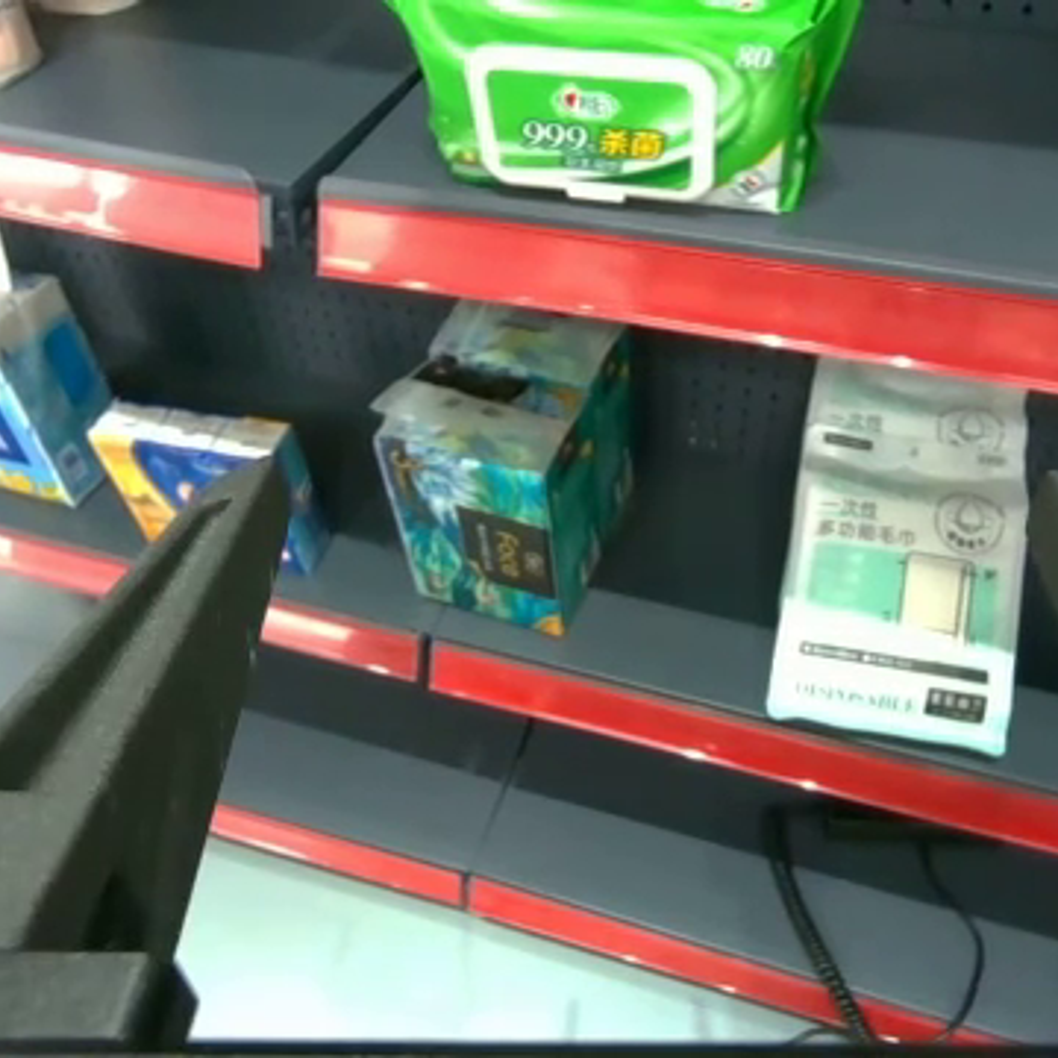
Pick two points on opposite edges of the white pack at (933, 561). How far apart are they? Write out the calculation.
Physical size ≈ 16.7 cm
Edges: (790, 541), (1020, 574)
Size in the image = sqrt((1020 - 790)^2 + (574 - 541)^2) = 232 px
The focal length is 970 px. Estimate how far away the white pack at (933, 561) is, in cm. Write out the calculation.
Distance = focal length * physical size / size in the image = 970 * 16.7 / 232 = 69.8 cm
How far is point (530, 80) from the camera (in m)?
0.429
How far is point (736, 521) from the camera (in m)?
0.836
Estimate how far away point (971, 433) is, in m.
0.755
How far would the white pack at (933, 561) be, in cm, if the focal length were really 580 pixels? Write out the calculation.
Distance = focal length * physical size / size in the image = 580 * 16.7 / 232 = 41.8 cm
